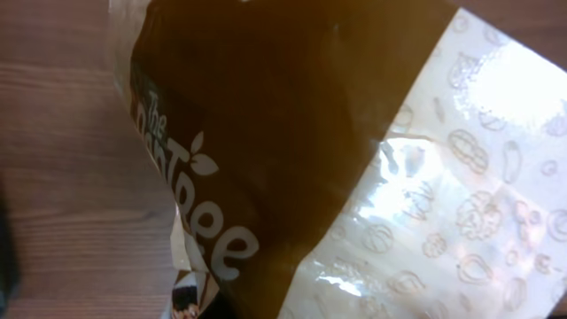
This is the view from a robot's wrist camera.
### What's the distance to the surface at (34, 256) from the camera position in centimeters? Leave out the unit.
34.2

### what's the gap in depth from the surface at (32, 42) to the surface at (89, 273)
(Unit: centimeters) Leave out the unit.
6.4

### Please compute the straight-line distance between the surface at (34, 256) and the surface at (89, 273). (Unit: centimeters) Leave out the unit.
6.4

### Give the depth of the surface at (146, 258) relative to the camera. (Unit: centimeters) Leave out the unit.
36.8

### Please report the distance between the lens and the surface at (80, 138). (Unit: centimeters) Leave out the unit.
32.2

### Need depth of the surface at (114, 89) from the camera. (Unit: centimeters) Leave out the unit.
31.8

### how far is it the surface at (114, 89) to the surface at (146, 258)
(Unit: centimeters) Leave out the unit.
21.2

### The surface at (128, 196) is less than 15 cm from camera, true? Answer yes or no.
no

